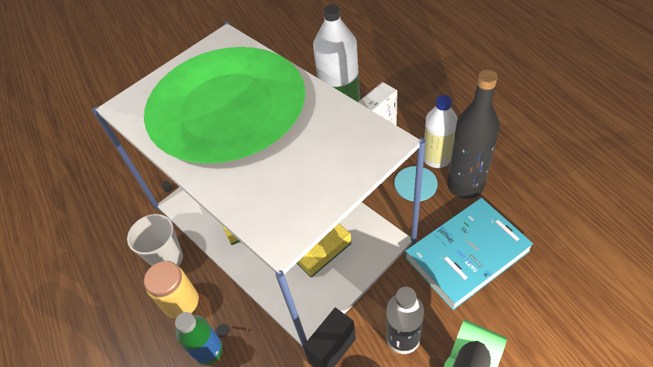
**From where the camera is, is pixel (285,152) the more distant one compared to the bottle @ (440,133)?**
No.

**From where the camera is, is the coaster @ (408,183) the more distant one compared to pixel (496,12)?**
No.

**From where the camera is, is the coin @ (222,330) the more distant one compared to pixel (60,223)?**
No.

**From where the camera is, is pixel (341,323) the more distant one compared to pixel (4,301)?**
No.

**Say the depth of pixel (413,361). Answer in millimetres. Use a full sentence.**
Judging by eye, pixel (413,361) is 890mm from the camera.

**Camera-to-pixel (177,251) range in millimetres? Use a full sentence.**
The distance from the camera to pixel (177,251) is 1016mm.

